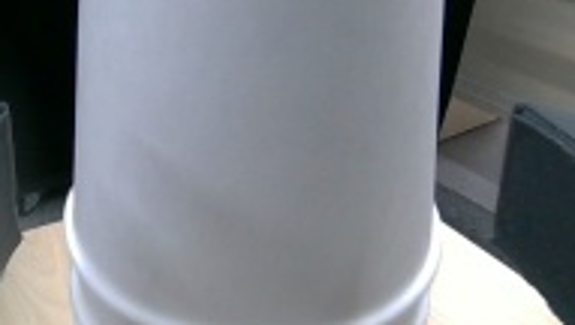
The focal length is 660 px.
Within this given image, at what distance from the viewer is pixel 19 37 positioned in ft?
4.177

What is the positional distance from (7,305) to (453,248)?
1.271 ft

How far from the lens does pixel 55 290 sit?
0.529 metres

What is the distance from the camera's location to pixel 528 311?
0.559m

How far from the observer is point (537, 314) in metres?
0.555

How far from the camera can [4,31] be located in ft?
4.095

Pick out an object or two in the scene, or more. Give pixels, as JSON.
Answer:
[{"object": "cup wall", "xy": [263, 40]}]

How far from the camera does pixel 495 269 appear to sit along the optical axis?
59.8 centimetres

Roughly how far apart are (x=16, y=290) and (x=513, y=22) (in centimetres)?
146.2

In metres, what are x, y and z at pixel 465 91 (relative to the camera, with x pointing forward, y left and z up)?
(1.859, -0.477, 0.198)

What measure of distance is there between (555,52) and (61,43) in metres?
1.141

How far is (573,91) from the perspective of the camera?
1609 millimetres

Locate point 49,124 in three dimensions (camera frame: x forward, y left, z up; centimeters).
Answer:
(141.1, 53.4, 8.3)

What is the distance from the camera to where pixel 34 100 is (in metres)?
1.363
